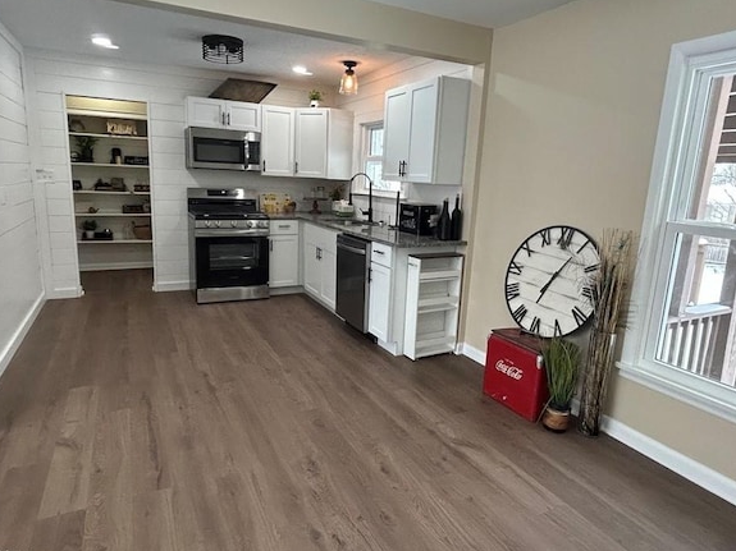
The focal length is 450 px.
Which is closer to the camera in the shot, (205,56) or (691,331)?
(691,331)

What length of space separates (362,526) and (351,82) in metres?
3.53

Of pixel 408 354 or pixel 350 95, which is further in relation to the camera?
pixel 350 95

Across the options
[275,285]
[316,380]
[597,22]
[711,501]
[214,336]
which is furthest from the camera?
[275,285]

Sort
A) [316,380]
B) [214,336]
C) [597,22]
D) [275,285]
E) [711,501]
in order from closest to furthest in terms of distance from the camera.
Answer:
[711,501] < [597,22] < [316,380] < [214,336] < [275,285]

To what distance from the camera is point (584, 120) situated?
2.62 m

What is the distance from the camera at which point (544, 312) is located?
2885 millimetres

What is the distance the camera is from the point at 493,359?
9.53 feet

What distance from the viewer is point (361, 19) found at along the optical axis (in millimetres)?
2744

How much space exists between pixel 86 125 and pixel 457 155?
500cm

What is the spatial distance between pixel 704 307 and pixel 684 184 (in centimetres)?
62

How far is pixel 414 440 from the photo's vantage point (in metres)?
2.44

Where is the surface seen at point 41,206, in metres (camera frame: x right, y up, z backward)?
(-3.33, 0.71, -4.53)

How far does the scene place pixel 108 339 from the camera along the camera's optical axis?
366cm

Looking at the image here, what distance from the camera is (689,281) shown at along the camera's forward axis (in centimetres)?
230

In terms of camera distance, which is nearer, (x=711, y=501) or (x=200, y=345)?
(x=711, y=501)

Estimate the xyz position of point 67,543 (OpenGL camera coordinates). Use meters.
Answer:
(-1.12, -1.00, -1.67)

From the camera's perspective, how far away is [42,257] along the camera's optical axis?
15.0ft

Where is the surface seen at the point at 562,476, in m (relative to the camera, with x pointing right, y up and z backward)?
(0.94, -0.97, -2.20)

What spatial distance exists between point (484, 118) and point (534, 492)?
2.53 meters

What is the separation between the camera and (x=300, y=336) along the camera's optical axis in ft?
12.9

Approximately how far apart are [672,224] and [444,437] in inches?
63.1

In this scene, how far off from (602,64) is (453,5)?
968mm
